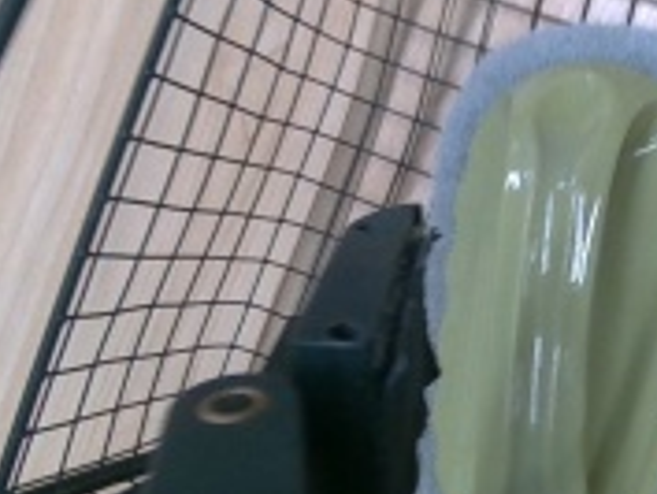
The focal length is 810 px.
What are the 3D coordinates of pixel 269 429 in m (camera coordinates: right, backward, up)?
(-0.005, -0.072, -0.016)

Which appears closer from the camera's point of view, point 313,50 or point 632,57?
point 632,57

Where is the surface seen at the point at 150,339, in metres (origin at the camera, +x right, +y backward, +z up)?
(-0.053, -0.263, -0.028)

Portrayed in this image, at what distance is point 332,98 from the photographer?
0.775 ft

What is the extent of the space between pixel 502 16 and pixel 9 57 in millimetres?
174

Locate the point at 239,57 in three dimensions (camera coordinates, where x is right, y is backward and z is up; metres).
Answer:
(-0.026, -0.250, 0.057)

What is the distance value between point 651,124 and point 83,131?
0.617 feet

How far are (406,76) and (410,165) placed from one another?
25mm

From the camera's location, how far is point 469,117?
19.3cm

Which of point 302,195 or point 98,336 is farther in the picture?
point 98,336

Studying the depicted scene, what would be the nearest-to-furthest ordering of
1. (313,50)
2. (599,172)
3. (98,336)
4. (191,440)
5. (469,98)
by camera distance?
(191,440) → (599,172) → (469,98) → (313,50) → (98,336)

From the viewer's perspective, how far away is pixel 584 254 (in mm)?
159

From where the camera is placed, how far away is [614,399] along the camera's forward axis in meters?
0.161

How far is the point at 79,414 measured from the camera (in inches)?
10.96

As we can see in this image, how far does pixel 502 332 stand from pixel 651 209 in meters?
0.041

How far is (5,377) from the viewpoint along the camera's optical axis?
291 millimetres

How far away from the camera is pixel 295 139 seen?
0.242 m

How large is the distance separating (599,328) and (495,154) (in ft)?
0.145

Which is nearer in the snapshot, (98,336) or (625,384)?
(625,384)

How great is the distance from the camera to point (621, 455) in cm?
16.0

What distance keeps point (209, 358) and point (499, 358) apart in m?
0.112

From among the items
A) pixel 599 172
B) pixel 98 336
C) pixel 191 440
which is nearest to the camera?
pixel 191 440

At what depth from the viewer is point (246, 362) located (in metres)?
0.249
